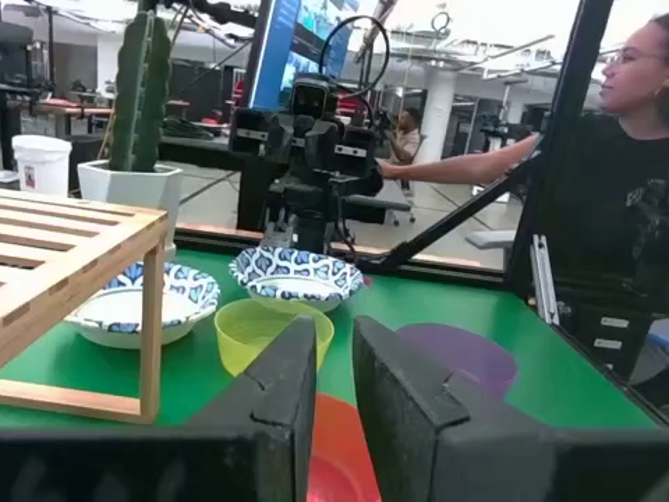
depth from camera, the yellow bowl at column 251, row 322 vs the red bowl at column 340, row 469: farther
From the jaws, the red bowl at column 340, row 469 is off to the right as seen in the photo.
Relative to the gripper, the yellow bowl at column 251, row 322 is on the left.
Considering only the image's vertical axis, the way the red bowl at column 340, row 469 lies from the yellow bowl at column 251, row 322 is down.
